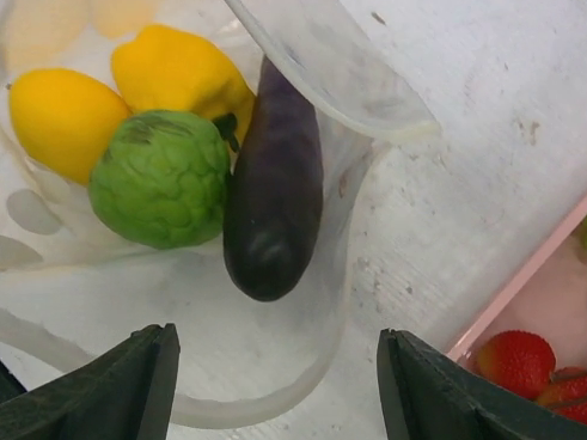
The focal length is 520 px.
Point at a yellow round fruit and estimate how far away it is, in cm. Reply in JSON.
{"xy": [68, 110], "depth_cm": 29.6}
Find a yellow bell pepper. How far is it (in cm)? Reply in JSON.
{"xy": [175, 73], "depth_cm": 29.4}
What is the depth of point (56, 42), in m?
0.376
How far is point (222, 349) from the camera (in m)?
0.336
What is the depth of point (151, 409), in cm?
12.2
